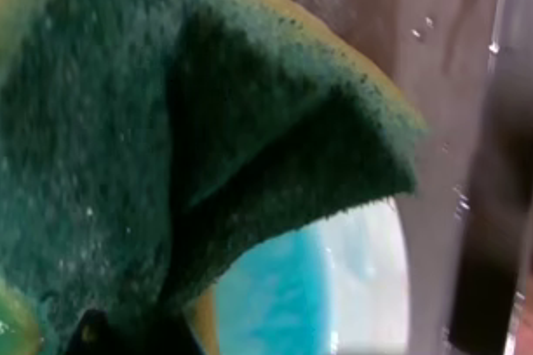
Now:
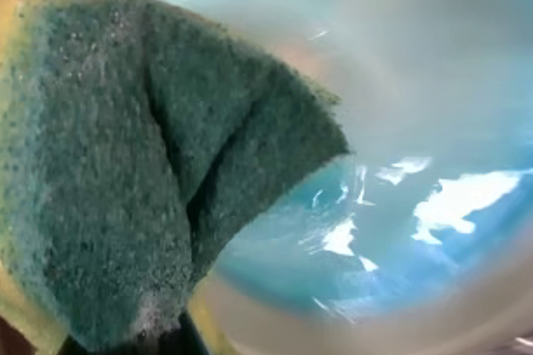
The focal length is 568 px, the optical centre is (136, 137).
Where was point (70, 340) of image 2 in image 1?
on the gripper
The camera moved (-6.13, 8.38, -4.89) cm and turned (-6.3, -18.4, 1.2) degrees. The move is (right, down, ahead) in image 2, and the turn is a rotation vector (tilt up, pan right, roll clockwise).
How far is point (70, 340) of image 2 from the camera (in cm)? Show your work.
Match in image 1: it moves with the camera, so can't triangulate
Estimated depth ≈ 7.7 cm
